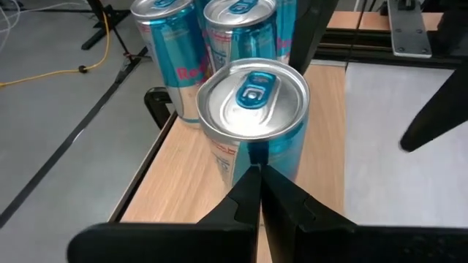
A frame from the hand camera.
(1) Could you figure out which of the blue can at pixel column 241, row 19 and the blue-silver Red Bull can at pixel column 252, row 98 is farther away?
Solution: blue can
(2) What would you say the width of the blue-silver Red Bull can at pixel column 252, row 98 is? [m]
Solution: 0.046
